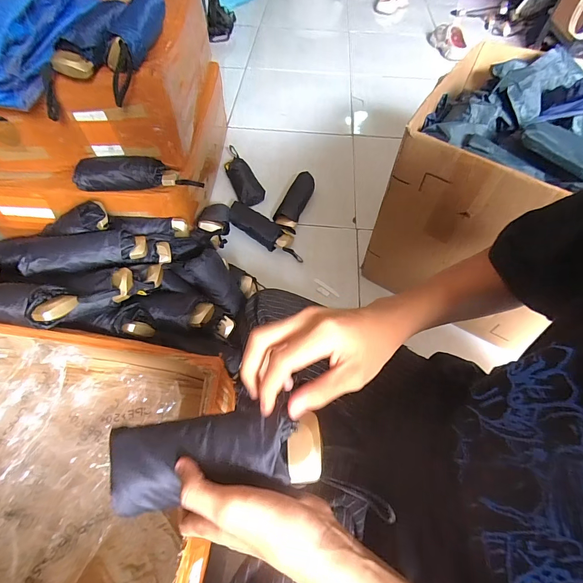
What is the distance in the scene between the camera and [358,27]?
1.665 m

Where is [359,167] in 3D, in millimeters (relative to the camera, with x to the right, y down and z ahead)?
(201, -367, 982)

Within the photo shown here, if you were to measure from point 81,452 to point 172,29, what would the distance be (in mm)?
718

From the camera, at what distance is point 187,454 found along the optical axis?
253 mm

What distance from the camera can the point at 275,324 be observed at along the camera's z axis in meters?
0.254

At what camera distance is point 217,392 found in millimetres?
421

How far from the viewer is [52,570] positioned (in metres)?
0.441

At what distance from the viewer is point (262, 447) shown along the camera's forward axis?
0.249 meters

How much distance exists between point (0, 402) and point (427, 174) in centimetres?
74.9

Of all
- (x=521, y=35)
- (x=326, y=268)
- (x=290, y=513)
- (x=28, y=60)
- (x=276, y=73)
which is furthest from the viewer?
(x=521, y=35)

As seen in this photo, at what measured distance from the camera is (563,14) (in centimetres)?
107.7

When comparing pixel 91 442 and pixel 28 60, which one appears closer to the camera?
pixel 28 60

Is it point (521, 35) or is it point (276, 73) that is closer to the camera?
point (276, 73)

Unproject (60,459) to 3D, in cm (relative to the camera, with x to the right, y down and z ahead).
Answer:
(-35.7, 25.8, 51.2)

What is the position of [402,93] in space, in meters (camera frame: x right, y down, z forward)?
(0.405, -0.725, 1.210)

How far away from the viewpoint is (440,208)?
20.05 inches

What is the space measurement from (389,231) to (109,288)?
1.542 feet

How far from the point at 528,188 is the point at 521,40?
5.228ft

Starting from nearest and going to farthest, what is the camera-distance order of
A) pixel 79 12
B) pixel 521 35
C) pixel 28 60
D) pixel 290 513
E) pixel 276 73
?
pixel 290 513
pixel 28 60
pixel 79 12
pixel 276 73
pixel 521 35

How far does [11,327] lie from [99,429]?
21.4cm

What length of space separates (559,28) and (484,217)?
1200mm

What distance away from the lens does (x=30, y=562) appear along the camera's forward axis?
44.0 cm

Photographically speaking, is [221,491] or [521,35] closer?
[221,491]
